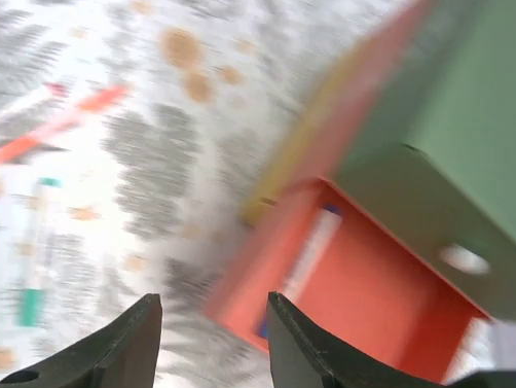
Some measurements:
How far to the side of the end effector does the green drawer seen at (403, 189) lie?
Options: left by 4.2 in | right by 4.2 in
right by 4.2 in
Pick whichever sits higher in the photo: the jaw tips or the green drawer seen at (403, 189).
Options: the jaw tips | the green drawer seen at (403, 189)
the green drawer seen at (403, 189)
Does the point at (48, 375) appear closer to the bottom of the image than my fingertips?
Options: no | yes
yes
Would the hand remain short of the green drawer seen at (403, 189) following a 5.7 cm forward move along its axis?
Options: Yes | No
Yes
